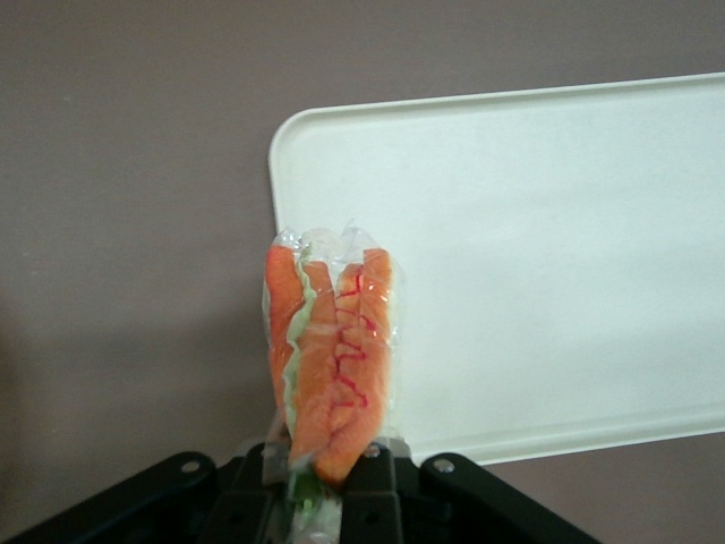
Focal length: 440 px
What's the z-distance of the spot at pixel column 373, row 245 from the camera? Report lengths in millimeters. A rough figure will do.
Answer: 297
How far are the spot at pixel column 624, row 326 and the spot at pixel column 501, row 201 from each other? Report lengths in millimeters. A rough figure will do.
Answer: 137
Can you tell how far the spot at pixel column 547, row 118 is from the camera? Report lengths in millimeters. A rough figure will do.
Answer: 316
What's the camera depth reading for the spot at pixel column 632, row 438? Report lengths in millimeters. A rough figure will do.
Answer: 340
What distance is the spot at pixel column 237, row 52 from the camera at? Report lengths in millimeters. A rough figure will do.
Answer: 300
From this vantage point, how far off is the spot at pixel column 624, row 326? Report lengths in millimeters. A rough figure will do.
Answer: 333
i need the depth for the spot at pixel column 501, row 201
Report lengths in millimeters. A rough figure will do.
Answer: 318
